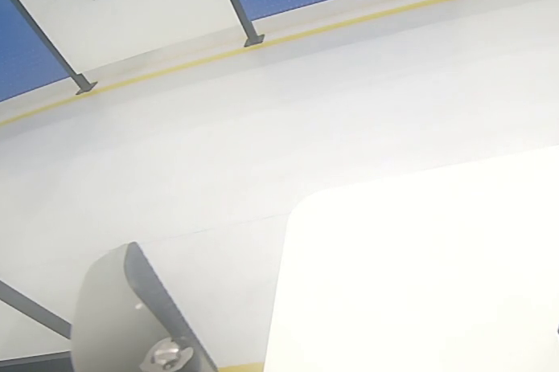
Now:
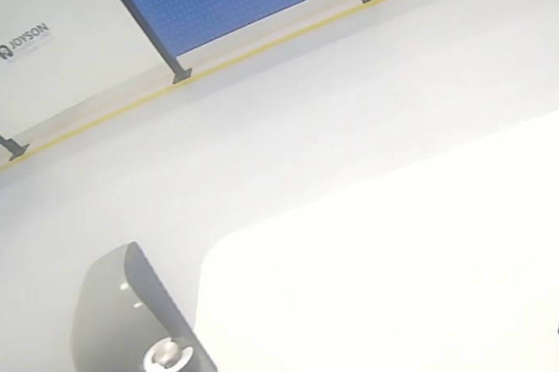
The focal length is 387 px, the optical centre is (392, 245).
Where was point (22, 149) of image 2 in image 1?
[91, 85]
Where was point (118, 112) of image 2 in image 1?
[187, 66]
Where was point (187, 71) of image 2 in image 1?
[260, 37]
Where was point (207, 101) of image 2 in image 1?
[275, 68]
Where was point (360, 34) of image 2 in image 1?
[437, 25]
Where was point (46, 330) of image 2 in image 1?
[89, 261]
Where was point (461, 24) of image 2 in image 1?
[542, 31]
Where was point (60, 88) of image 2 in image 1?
[137, 33]
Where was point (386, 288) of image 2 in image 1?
[485, 269]
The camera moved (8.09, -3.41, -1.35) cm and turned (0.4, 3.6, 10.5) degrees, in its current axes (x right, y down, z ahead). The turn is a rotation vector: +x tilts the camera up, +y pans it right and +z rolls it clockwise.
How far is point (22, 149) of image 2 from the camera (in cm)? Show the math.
In image 1: (91, 85)
Lens distortion: too large to triangulate
Depth ≈ 273.1 cm
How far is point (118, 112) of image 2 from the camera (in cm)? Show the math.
In image 1: (187, 66)
Lens distortion: too large to triangulate
Depth ≈ 267.6 cm
